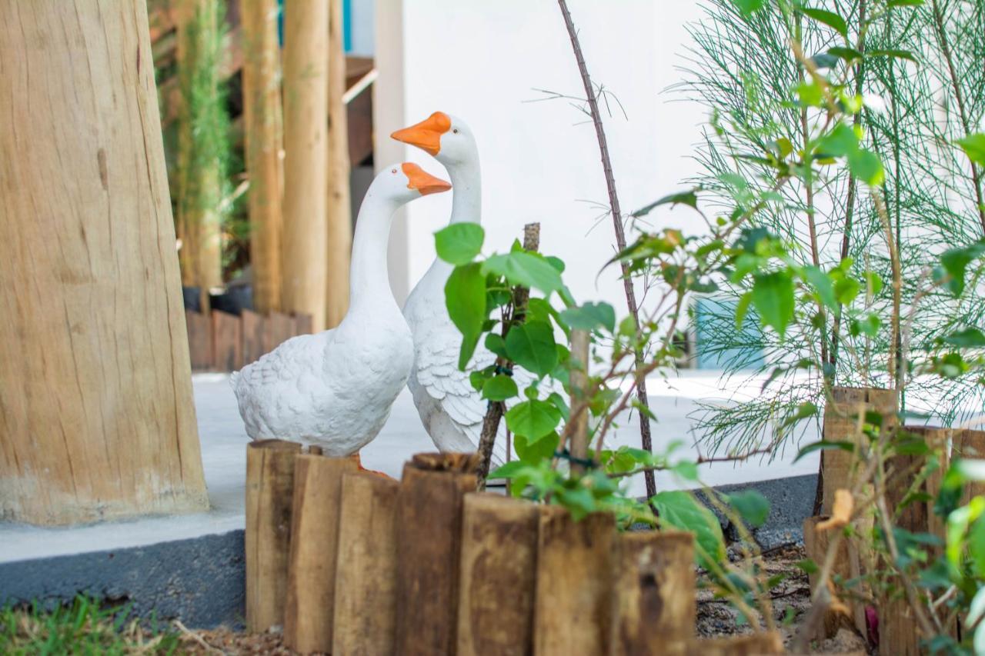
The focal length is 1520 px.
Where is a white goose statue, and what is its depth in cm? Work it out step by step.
Pixel: (429, 306)
Opposite edges: (444, 114), (453, 451)
Span in the image = √((453 - 444)² + (451 - 114)²) = 337 px
Real span ≈ 63.2 cm
Distance from the camera = focal length · real span / span in the image = 1520 · 63.2 / 337 = 285.1 cm
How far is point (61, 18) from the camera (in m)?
2.424
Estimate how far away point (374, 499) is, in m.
2.164
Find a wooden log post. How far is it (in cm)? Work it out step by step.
Pixel: (432, 550)
Opposite edges: (422, 654), (439, 453)
Span in the image = √((439 - 422)² + (654 - 453)²) = 202 px
Real span ≈ 27.5 cm
Distance from the camera = focal length · real span / span in the image = 1520 · 27.5 / 202 = 206.9 cm
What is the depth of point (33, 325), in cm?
241.7
